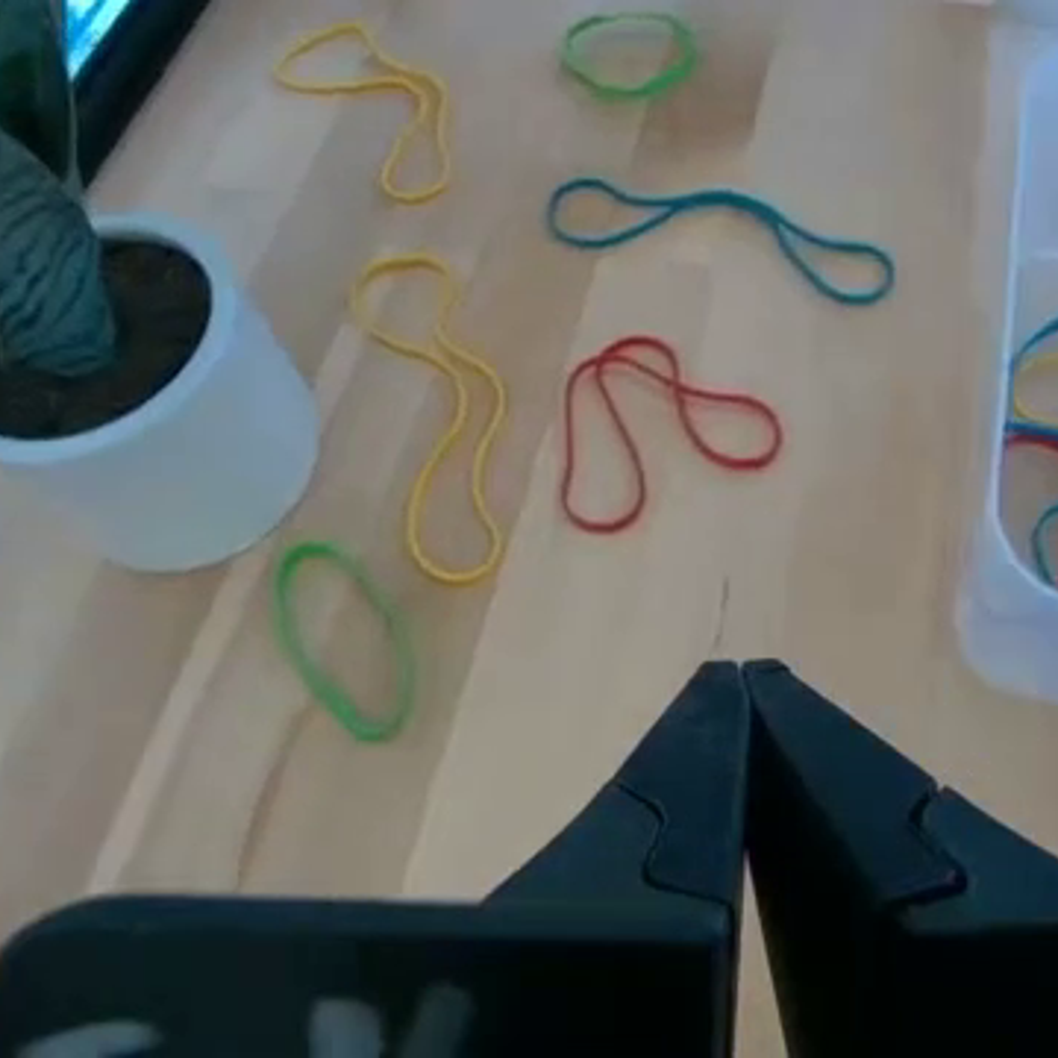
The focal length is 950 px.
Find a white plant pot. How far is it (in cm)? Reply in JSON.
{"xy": [145, 427], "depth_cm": 26.4}
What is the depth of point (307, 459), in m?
0.333
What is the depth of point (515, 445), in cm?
33.6
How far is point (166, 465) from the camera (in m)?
0.279
